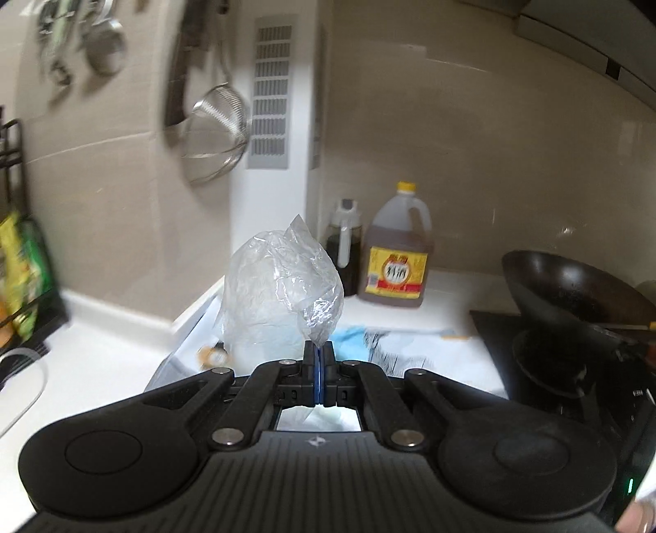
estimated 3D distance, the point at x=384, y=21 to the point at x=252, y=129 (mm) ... 398
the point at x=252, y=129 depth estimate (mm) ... 500
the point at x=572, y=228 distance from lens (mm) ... 590
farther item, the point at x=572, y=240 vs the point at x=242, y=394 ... point at x=572, y=240
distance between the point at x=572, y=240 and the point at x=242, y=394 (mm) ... 863
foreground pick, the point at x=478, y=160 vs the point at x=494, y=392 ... point at x=494, y=392
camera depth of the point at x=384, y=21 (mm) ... 494
